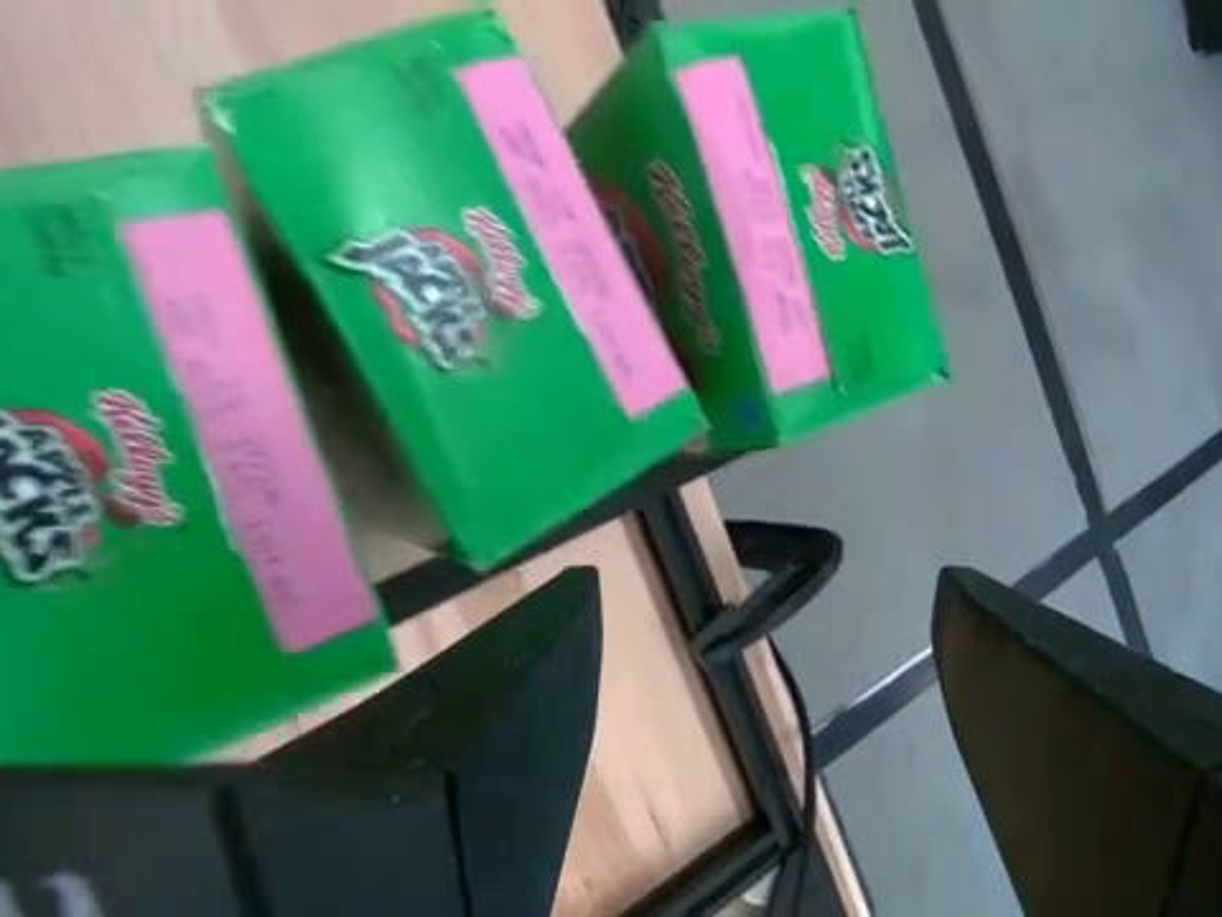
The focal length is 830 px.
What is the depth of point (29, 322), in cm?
8.8
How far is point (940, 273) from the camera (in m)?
1.648
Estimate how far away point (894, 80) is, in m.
1.605
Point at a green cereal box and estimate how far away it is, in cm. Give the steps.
Location: (393, 141)
Edge pixels: (341, 50), (585, 506)
Size in pixels = √((585 − 341)² + (506 − 50)²) = 517 px
Actual size ≈ 6.8 cm
Distance = focal length × actual size ÷ size in pixels = 830 × 6.8 ÷ 517 = 10.9 cm
